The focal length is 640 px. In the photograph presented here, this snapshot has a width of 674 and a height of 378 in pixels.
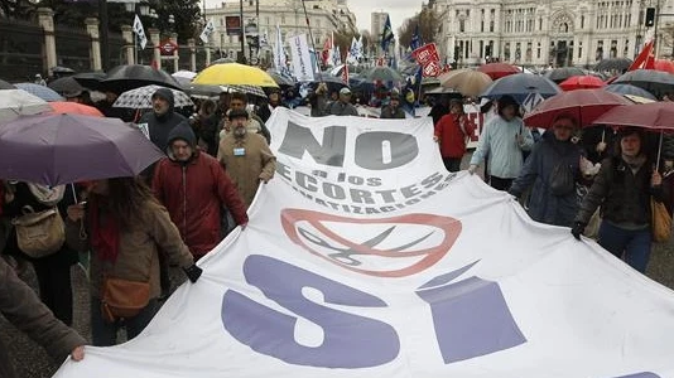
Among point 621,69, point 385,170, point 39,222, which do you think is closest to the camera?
point 39,222

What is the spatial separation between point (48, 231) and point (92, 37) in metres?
28.2

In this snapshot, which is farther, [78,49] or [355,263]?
[78,49]

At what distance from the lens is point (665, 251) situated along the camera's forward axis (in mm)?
8143

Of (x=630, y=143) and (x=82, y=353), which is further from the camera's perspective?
(x=630, y=143)

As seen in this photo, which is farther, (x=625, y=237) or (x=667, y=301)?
(x=625, y=237)

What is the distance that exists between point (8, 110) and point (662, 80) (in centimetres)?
973

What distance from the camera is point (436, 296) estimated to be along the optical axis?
182 inches

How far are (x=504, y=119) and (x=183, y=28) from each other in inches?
1941

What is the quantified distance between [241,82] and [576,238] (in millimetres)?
5589

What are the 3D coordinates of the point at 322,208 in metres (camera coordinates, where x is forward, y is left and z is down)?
(7.19, 0.16, 0.22)

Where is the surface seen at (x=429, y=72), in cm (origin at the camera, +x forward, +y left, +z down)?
(1921, -278, -347)

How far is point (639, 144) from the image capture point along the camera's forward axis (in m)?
4.92

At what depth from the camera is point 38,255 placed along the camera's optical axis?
470cm

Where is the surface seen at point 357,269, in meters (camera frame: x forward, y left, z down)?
(5.38, -0.18, 0.68)

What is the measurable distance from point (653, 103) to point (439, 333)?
266cm

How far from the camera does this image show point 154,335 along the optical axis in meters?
3.45

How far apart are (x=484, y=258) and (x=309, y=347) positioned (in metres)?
2.15

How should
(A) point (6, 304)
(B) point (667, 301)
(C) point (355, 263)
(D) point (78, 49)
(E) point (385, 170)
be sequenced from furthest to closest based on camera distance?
(D) point (78, 49) → (E) point (385, 170) → (C) point (355, 263) → (B) point (667, 301) → (A) point (6, 304)

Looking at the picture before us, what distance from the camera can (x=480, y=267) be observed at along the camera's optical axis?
5.14 metres

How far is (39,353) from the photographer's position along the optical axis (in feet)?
16.8

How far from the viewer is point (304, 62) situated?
59.9ft

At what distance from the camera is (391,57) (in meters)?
35.4
